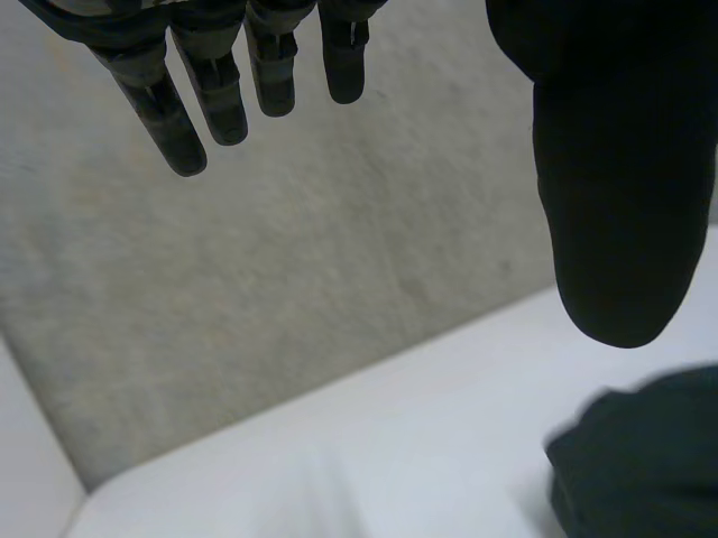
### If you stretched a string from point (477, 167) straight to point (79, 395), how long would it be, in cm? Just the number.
73.7

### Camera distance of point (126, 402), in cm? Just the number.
67.7

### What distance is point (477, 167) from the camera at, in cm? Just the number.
76.7

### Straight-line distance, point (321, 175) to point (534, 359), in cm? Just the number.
42.0

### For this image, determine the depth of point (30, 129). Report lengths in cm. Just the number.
59.8

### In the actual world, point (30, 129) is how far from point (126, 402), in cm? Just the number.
41.6

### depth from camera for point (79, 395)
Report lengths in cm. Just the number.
65.9

